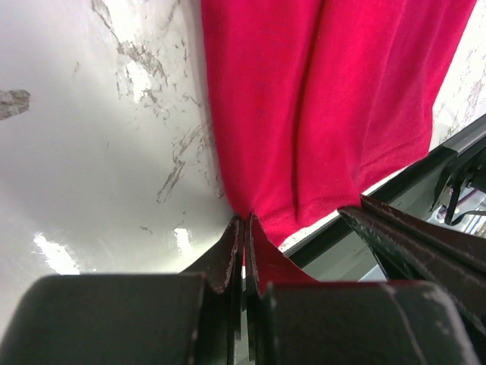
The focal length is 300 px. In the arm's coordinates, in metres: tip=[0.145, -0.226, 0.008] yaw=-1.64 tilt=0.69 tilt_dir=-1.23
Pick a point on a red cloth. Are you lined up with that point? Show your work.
Red cloth: at (324, 87)
Spot straight below the gripper: (241, 218)
Gap right in the picture ≈ 0.036 m
Gap up in the picture ≈ 0.062 m
Picture right, in the arm's axes = (cos(yaw), sin(yaw)) = (cos(-1.64), sin(-1.64)) = (-0.069, -0.998)
Picture up, in the arm's axes = (-sin(yaw), cos(yaw)) = (0.998, -0.069)
Move = gap right × picture right + gap up × picture up = 0.036 × (-0.069, -0.998) + 0.062 × (0.998, -0.069) = (0.059, -0.040) m
Target = tip + move = (0.145, -0.226) + (0.059, -0.040) = (0.204, -0.266) m
Length of the move = √(0.059² + (-0.040)²) = 0.071 m
Lined up (within 0.02 m)? 0.071 ≥ 0.02, so no
